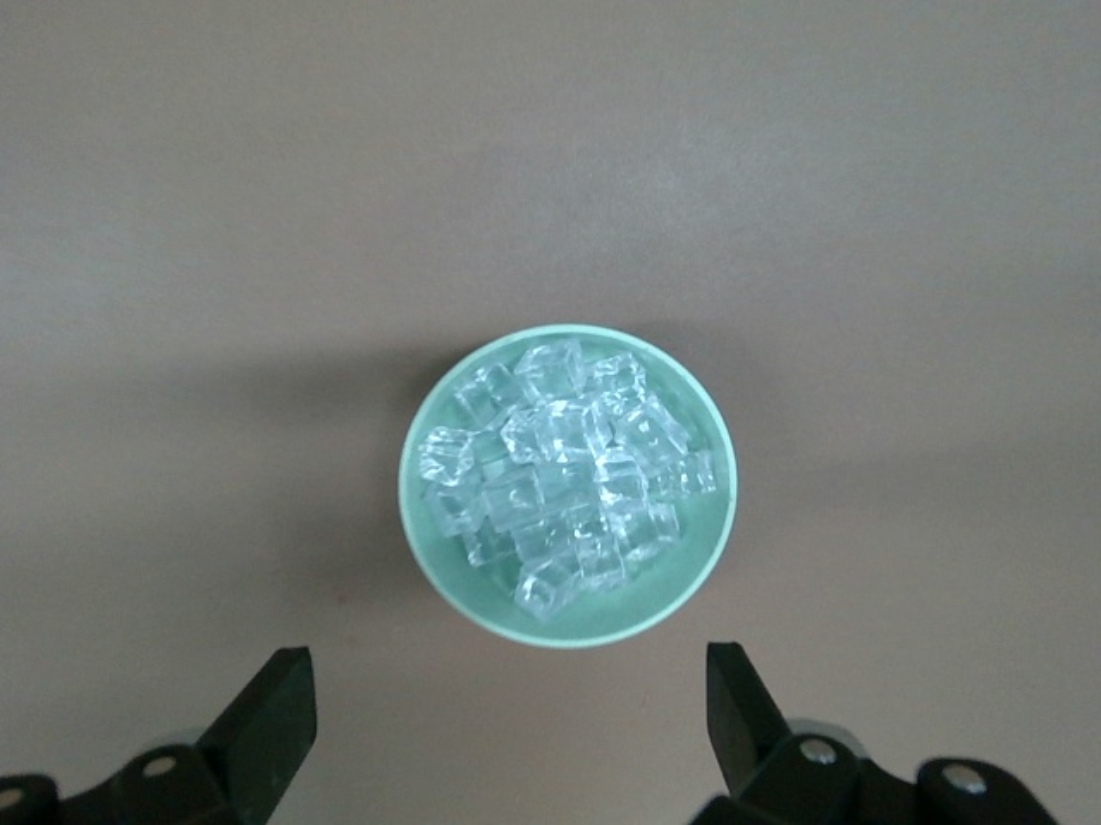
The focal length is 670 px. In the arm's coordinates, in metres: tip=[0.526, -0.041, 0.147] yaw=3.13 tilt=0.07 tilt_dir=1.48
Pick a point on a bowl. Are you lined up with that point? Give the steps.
Bowl: at (451, 595)
Spot straight below the gripper: (526, 508)
Error right in the picture: about -0.031 m
Error up in the picture: about -0.031 m
Picture right, in the arm's axes = (cos(yaw), sin(yaw)) = (cos(3.13), sin(3.13)) = (-1.000, 0.012)
Picture up, in the arm's axes = (-sin(yaw), cos(yaw)) = (-0.012, -1.000)
Move = error right * picture right + error up * picture up = -0.031 * (-1.000, 0.012) + (-0.031) * (-0.012, -1.000) = (0.031, 0.031) m
Target = tip + move = (0.526, -0.041) + (0.031, 0.031) = (0.557, -0.010) m
Length of the move = sqrt(0.031^2 + 0.031^2) = 0.044 m
Lined up (within 0.02 m)? 0.044 >= 0.02, so no
